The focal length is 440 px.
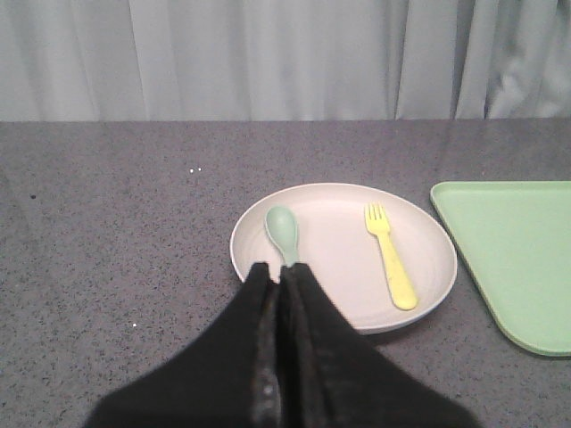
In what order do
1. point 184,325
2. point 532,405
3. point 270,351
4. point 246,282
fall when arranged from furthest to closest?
point 184,325 → point 532,405 → point 246,282 → point 270,351

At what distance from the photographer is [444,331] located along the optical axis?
38.7 centimetres

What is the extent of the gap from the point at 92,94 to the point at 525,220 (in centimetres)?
67.9

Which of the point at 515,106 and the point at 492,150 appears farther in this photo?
the point at 515,106

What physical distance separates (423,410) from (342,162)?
0.596 m

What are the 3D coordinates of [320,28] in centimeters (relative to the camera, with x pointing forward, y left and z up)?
(69.4, -5.4, 26.2)

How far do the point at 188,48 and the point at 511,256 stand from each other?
0.549 m

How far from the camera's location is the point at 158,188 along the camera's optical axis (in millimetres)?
584

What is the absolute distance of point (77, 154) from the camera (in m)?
0.664

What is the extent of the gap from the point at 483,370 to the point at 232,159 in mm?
430

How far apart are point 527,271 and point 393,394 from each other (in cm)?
44.9

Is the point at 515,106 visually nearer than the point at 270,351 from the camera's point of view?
No

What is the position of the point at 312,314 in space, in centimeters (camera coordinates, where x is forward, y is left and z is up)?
(9.0, -0.5, -2.5)

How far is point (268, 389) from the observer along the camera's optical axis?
6.8 centimetres

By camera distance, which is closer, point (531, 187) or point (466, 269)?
point (466, 269)

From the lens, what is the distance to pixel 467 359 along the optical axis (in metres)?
0.362

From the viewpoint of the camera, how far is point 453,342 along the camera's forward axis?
37.7cm

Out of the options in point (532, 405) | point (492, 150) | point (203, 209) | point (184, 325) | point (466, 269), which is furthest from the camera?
point (492, 150)

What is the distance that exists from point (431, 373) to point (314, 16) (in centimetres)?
54.0

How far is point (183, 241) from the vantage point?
19.31 inches

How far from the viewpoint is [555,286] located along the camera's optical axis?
0.428m

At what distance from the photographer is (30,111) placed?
759mm

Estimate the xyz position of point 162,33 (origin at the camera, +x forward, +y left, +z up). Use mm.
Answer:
(690, 193, 252)
